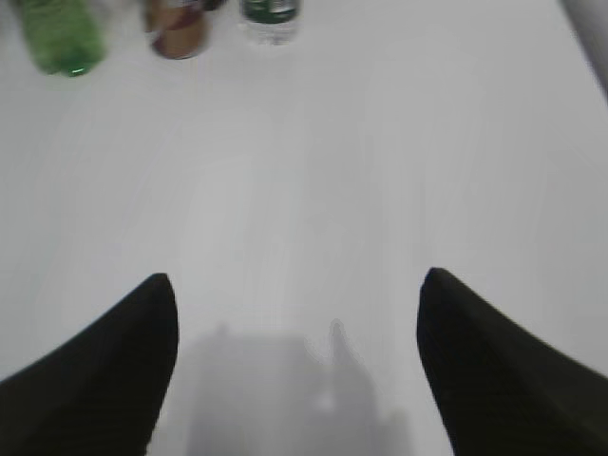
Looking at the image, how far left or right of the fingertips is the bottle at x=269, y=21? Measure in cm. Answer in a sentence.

The lateral shift required before the jaws line up with the bottle at x=269, y=21 is 2.0cm to the left.

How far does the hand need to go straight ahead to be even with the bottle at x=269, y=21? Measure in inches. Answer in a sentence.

Looking down the gripper's axis, the fingertips are behind the bottle at x=269, y=21 by 12.4in.

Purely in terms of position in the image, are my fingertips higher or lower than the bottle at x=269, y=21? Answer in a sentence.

In the image, the fingertips appear lower than the bottle at x=269, y=21.

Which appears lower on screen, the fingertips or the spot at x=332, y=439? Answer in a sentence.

The spot at x=332, y=439 is lower in the image.

